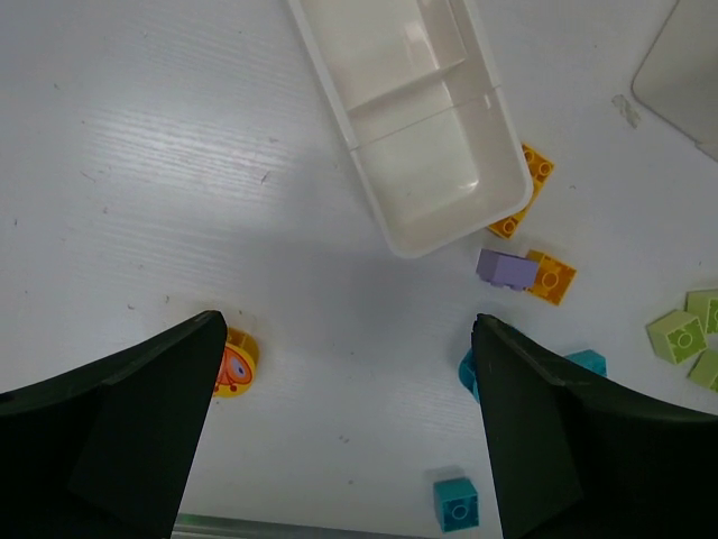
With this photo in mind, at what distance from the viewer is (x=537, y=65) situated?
0.318 metres

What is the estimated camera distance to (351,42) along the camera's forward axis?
295mm

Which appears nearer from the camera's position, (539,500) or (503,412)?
(539,500)

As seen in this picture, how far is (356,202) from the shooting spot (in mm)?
318

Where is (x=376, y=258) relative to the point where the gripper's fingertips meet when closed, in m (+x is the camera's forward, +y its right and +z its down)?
(0.179, 0.019, -0.028)

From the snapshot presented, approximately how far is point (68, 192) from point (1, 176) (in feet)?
0.133

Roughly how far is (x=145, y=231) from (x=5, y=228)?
0.291 feet

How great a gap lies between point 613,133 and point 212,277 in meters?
0.321

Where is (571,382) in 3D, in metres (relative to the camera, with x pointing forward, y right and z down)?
(0.086, 0.042, 0.021)

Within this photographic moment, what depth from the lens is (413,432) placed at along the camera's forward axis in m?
0.362

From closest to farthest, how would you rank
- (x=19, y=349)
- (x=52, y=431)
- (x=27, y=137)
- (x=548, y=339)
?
(x=52, y=431), (x=27, y=137), (x=19, y=349), (x=548, y=339)

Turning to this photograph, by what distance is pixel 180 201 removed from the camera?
0.990 ft

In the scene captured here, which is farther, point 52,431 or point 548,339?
point 548,339

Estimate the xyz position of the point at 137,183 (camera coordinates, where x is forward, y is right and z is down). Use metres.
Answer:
(0.296, -0.150, -0.061)

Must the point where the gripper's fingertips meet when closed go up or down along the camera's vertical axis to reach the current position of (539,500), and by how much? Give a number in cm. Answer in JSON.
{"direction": "down", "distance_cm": 2.9}

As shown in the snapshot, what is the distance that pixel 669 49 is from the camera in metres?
0.297

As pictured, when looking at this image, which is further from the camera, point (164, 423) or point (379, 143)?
point (379, 143)

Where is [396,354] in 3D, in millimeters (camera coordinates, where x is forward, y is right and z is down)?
(346, 29, 63)

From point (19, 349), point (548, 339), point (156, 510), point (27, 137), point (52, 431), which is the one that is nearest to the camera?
point (52, 431)

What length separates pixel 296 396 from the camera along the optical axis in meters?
0.341

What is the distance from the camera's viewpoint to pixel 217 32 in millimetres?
285

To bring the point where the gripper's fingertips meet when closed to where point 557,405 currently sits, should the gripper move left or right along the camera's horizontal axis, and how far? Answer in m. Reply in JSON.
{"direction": "right", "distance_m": 0.042}

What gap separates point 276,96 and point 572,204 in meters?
0.237

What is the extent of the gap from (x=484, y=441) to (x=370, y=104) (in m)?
0.285

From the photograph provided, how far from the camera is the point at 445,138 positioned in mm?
318

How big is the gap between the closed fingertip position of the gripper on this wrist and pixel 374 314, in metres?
0.189

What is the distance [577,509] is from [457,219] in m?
0.247
